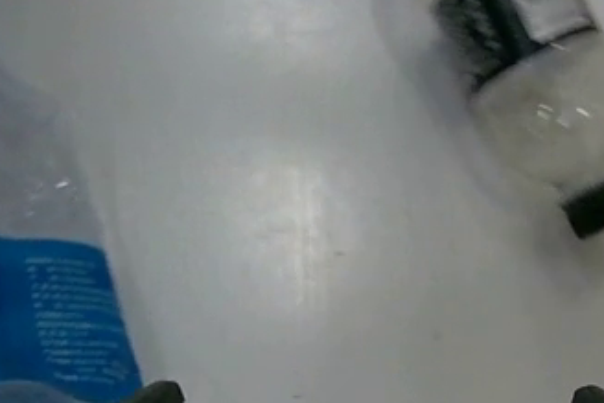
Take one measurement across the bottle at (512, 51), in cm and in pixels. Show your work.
Physical size ≈ 5.2 cm
Edge pixels: (465, 74), (592, 14)
Size in pixels = √((592 − 465)² + (74 − 14)²) = 140 px
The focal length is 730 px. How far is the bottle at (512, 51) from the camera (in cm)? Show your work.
Distance = focal length × physical size / size in pixels = 730 × 5.2 / 140 = 27.1 cm
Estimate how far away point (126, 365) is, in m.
0.244
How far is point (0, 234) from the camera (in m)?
0.234
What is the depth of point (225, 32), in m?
0.296
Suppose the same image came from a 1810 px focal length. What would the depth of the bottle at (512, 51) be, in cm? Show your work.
Distance = focal length × physical size / size in pixels = 1810 × 5.2 / 140 = 67.2 cm
